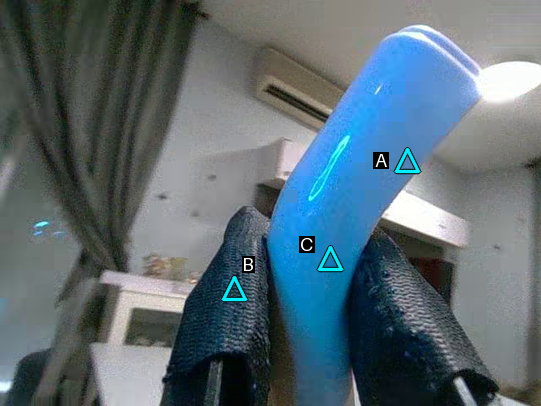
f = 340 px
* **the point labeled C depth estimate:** 71 mm
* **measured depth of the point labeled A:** 71 mm
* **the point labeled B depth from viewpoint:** 61 mm
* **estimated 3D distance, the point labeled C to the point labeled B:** 21 mm
